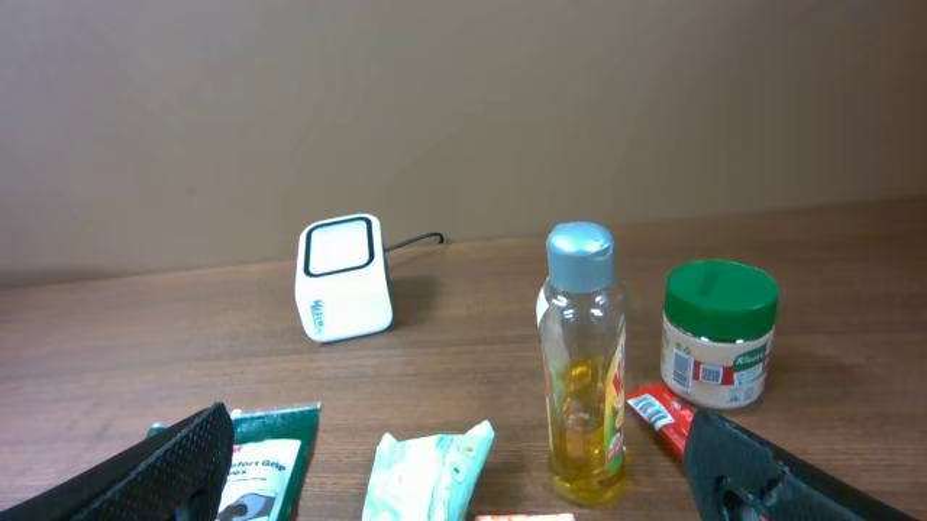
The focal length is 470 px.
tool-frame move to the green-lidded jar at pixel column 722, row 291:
right: 6.4 in / down: 2.7 in / forward: 7.4 in
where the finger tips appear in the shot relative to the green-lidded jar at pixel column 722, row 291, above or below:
below
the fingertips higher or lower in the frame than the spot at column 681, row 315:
lower
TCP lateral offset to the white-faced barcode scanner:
left: 4.4 in
